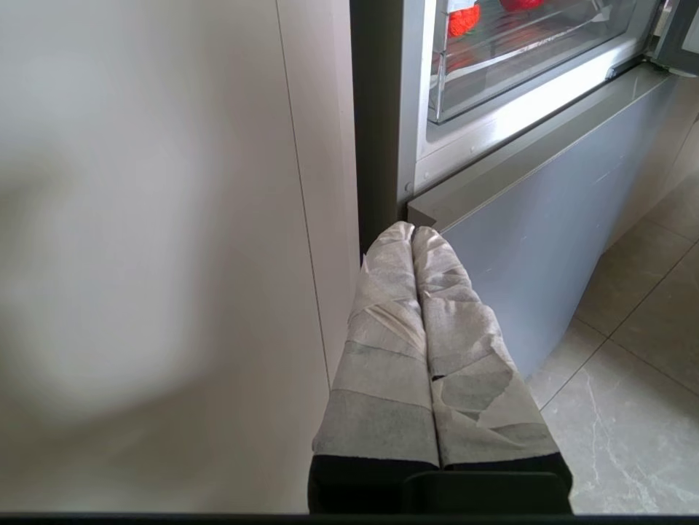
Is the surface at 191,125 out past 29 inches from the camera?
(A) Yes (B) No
(B) No
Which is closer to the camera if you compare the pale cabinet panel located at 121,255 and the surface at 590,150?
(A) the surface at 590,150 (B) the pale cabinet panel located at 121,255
(B) the pale cabinet panel located at 121,255
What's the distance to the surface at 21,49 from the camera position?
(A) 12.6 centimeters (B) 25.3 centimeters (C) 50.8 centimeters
(B) 25.3 centimeters
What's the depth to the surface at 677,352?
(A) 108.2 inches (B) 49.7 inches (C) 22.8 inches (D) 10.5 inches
(B) 49.7 inches
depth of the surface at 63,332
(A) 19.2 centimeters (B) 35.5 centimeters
(B) 35.5 centimeters
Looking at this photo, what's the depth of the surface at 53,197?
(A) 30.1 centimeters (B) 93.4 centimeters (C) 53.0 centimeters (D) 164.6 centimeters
(A) 30.1 centimeters
